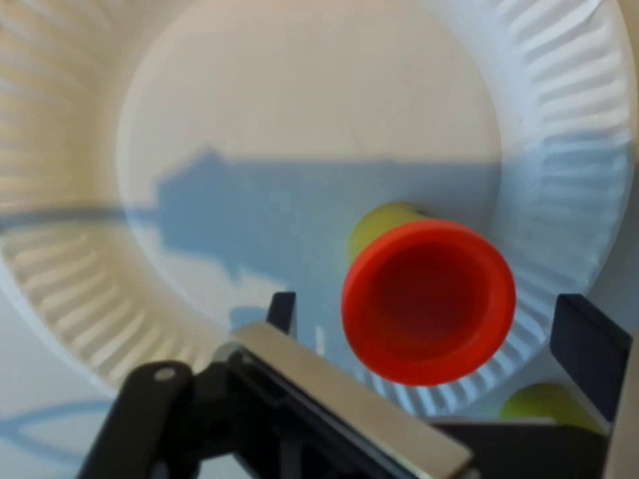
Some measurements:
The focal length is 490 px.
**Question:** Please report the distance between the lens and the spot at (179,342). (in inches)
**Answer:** The distance between the lens and the spot at (179,342) is 7.6 inches.

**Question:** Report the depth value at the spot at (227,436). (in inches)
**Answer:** From where the picture was taken, the spot at (227,436) is about 4.3 inches away.

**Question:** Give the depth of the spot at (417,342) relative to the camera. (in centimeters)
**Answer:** The camera is separated from the spot at (417,342) by 14.6 centimeters.

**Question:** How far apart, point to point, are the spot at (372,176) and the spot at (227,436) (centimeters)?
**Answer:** The real-world distance between the spot at (372,176) and the spot at (227,436) is approximately 10.3 centimeters.

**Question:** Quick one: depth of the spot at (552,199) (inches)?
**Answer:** The z-distance from the camera to the spot at (552,199) is 6.9 inches.

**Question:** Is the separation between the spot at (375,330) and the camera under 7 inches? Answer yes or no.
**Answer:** Yes

